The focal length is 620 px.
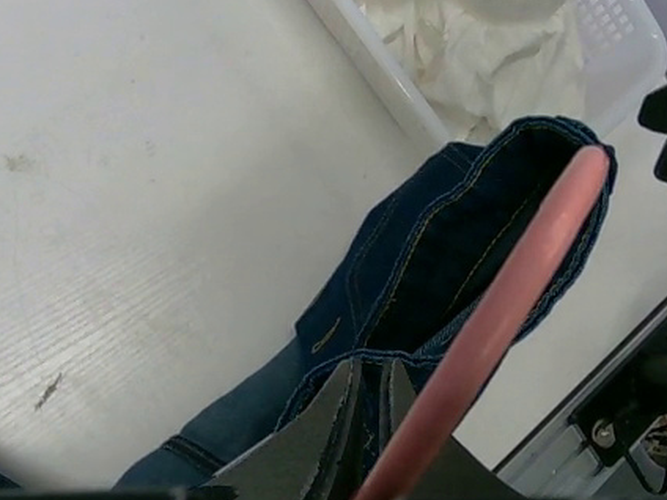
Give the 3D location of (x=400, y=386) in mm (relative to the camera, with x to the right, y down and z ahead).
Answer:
(13, 27, 119)

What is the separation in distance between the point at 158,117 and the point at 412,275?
346 millimetres

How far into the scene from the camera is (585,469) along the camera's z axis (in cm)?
58.6

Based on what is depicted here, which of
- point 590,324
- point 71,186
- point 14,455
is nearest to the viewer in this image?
point 14,455

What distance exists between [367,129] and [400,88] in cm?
10.2

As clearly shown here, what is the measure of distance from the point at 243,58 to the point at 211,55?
0.026 meters

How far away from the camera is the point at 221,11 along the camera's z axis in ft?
1.842

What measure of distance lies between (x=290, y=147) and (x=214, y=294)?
0.478ft

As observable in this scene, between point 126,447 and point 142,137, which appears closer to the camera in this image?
point 126,447

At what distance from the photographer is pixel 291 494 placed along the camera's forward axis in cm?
7.1

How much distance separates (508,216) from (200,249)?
32.4cm

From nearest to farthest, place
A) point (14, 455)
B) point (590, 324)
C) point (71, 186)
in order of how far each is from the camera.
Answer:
point (14, 455), point (71, 186), point (590, 324)

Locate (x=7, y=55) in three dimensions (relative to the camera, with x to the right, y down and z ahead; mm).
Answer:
(-246, -146, 507)

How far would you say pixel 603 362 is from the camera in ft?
2.012

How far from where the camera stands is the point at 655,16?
729 millimetres

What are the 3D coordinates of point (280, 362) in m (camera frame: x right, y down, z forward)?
(-0.043, 0.094, 0.518)

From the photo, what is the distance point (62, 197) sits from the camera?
499mm

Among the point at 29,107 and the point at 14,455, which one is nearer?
the point at 14,455

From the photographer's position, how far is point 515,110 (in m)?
0.523

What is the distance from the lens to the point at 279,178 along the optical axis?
0.550 metres

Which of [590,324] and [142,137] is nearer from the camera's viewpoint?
[142,137]

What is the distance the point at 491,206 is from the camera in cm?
25.2

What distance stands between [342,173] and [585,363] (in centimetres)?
31.4
